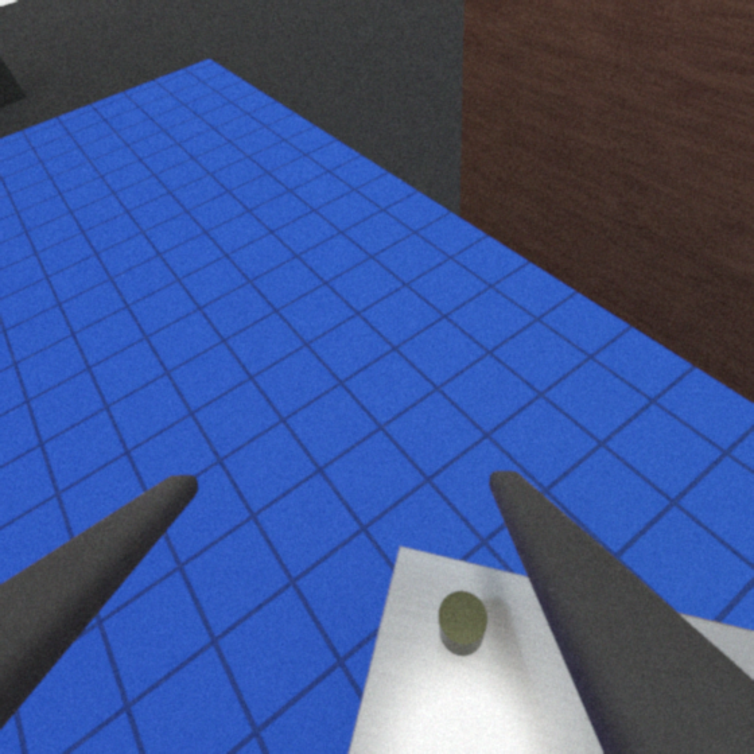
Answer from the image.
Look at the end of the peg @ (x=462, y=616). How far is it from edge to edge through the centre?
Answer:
11 mm.
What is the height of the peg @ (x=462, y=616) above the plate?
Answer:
17 mm.
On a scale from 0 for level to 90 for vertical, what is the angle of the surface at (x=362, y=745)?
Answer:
0°.
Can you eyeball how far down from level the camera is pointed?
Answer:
52°.
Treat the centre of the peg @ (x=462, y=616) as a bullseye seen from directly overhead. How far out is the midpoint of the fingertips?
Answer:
36 mm.
